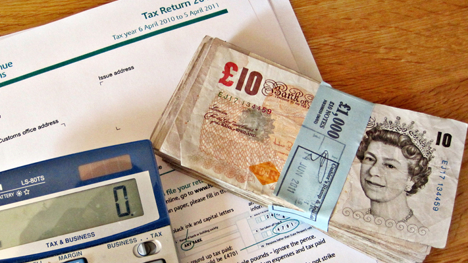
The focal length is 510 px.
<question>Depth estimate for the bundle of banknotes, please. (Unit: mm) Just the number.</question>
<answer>264</answer>
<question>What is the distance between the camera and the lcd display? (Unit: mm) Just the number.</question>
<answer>247</answer>
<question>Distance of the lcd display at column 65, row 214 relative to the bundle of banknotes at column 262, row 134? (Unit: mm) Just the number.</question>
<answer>107</answer>
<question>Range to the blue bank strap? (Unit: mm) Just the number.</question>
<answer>260</answer>
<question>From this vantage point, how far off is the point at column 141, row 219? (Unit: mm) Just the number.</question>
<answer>247</answer>
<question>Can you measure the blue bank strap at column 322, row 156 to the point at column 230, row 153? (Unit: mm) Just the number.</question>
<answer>47</answer>
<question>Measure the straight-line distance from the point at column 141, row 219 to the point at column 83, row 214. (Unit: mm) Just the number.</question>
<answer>28</answer>
